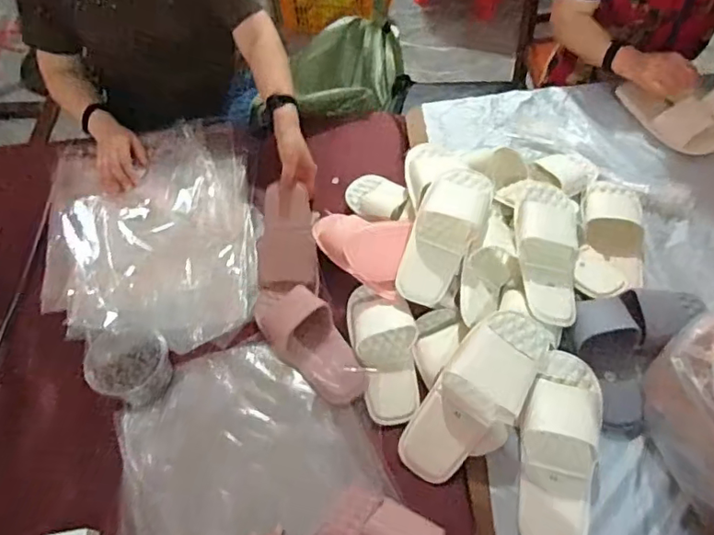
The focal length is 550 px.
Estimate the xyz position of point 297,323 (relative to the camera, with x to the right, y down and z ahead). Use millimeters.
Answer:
(-87, 85, 831)

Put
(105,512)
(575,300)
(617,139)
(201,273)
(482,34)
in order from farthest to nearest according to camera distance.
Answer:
(482,34), (617,139), (201,273), (575,300), (105,512)

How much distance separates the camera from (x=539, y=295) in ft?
2.66

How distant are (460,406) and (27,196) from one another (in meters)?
0.88

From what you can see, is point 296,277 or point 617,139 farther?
point 617,139

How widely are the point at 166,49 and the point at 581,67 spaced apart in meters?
0.87

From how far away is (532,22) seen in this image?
1511mm

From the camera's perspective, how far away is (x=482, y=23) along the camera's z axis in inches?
83.78

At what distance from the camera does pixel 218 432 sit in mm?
776

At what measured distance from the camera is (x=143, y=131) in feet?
3.65

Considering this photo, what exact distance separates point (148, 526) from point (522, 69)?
1479 millimetres

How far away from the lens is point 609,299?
834 millimetres

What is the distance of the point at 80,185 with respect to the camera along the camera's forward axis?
3.442ft

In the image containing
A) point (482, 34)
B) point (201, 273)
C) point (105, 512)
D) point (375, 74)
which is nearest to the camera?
point (105, 512)

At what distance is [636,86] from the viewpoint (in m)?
1.03

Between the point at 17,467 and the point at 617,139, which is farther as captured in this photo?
the point at 617,139

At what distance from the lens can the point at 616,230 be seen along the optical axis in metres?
0.90

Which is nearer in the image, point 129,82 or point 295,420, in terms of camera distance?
point 295,420

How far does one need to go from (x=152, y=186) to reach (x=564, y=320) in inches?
30.04

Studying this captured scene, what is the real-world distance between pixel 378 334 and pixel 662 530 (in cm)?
45.0

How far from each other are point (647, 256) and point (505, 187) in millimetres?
255

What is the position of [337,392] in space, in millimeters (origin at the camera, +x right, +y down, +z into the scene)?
(-27, 183, 801)

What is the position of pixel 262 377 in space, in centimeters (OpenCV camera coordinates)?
(-13.8, 16.4, 81.8)
